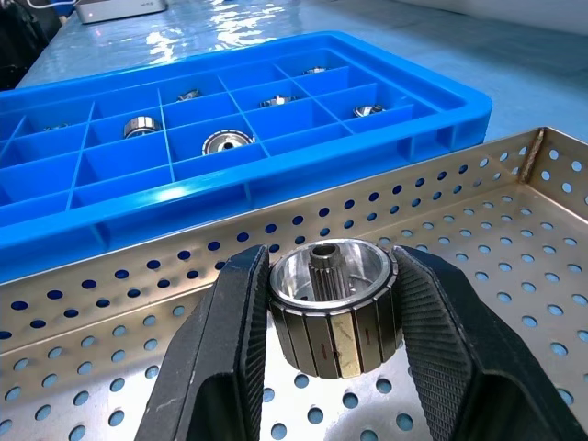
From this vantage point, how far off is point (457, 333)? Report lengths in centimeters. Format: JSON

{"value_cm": 6.5}

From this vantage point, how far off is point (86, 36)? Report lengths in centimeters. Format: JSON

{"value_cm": 77.1}

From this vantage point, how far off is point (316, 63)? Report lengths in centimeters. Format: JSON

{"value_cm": 36.4}

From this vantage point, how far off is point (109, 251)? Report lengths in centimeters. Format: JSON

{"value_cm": 16.8}

